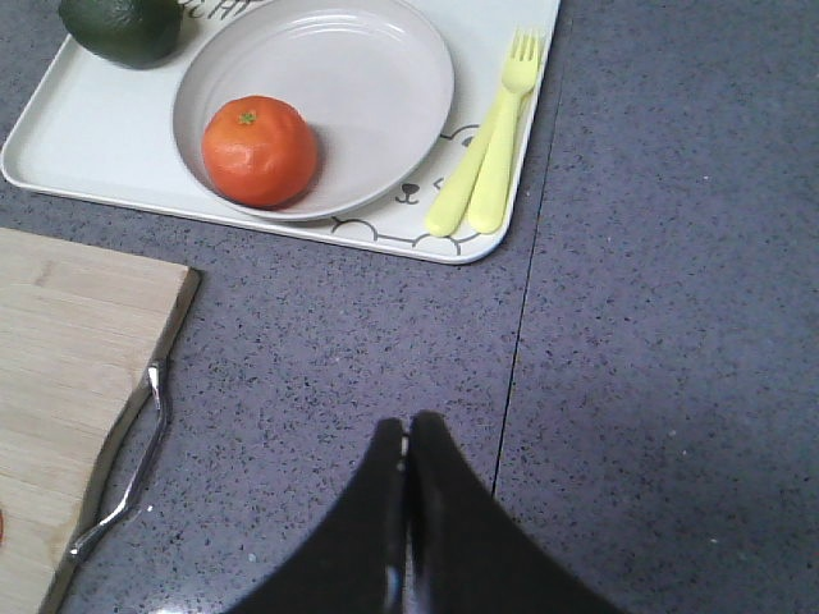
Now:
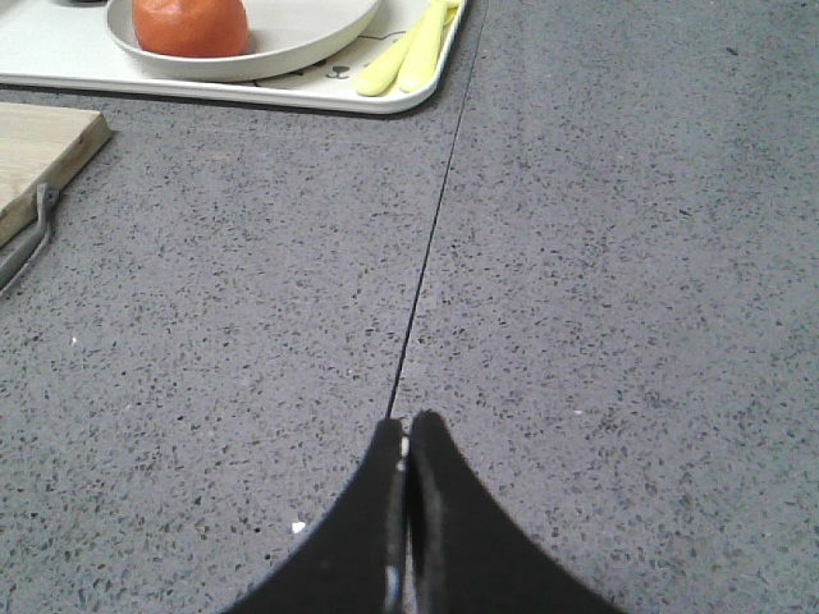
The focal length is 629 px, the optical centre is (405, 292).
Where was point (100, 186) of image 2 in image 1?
[200, 349]
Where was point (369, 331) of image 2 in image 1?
hidden
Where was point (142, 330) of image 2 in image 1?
[261, 534]
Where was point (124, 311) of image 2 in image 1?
[245, 510]
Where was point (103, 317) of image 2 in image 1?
[228, 517]
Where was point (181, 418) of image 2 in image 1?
out of view
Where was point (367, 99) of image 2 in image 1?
[439, 252]
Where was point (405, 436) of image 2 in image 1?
on the gripper
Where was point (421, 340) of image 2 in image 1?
hidden
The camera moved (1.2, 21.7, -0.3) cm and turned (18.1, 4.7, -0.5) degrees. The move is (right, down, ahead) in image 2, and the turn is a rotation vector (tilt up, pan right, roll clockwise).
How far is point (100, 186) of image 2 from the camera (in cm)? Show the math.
Same point in image 1: (200, 349)
Lens distortion: small
With the camera's turn undone = (200, 349) rotated by (-18.1, -4.7, 0.5) degrees = (119, 566)
Shift in y = 566 - 186 = 380 px
Pixels from centre = 566 - 292 = 274 px
Depth = (focal length * move down - pixels from centre * move ahead) / shift = (629 * 21.7 - 274 * (-0.3)) / 380 = (13649.3 - (-82.2)) / 380 = 13731.5 / 380 = 36.1 cm
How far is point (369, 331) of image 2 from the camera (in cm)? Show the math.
Same point in image 1: hidden, so can't triangulate
Estimated depth ~ 28.0 cm
